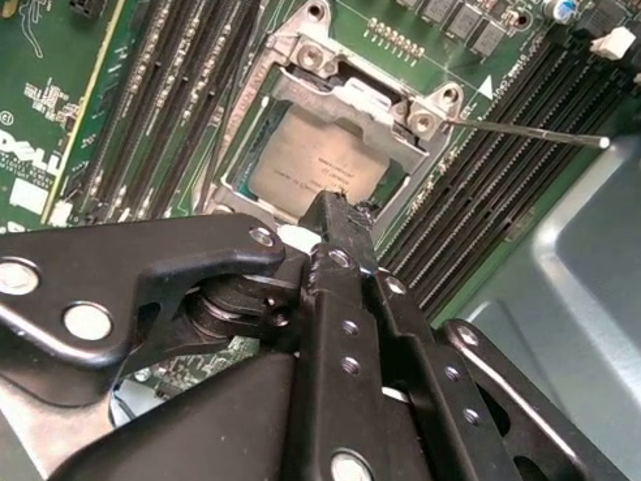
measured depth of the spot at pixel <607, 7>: 16 centimeters
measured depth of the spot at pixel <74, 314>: 7 centimeters
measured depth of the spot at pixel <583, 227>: 20 centimeters
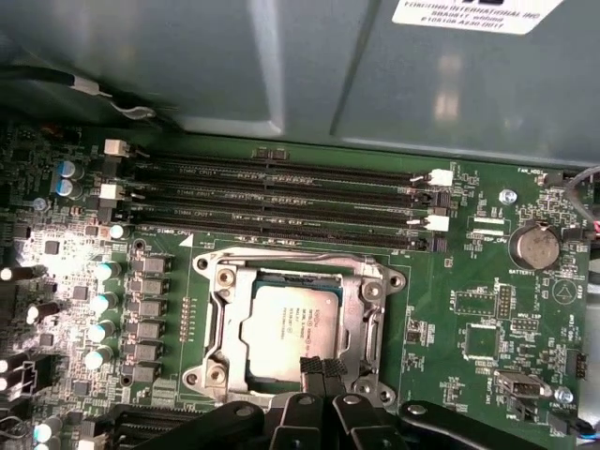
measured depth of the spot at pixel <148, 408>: 18 centimeters
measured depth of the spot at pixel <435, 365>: 18 centimeters
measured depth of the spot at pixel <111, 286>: 18 centimeters
